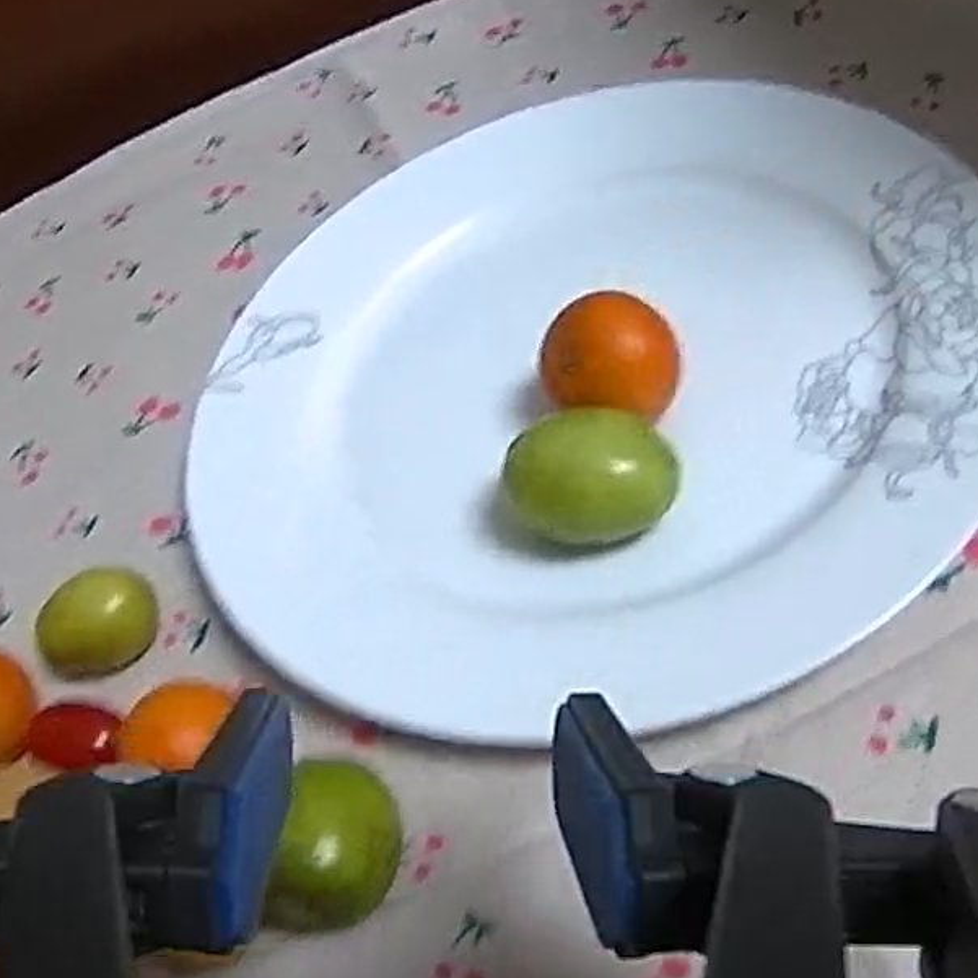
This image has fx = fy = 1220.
Question: Give your best guess for how wide the green fruit at column 588, row 477 is. Answer in millimeters. Use a full sentence.
Answer: The green fruit at column 588, row 477 has a width of 37 millimetres.

Question: Can you measure the white plate at column 430, row 575 to the green fruit at column 588, row 477 in millimeters? Use a full sentence.
Answer: The straight-line distance between the white plate at column 430, row 575 and the green fruit at column 588, row 477 is 44 millimetres.

Question: Please report the distance between the lens and the green fruit at column 588, row 477. Answer in millimeters. Use a full sentence.
Answer: The camera depth at the green fruit at column 588, row 477 is 240 millimetres.

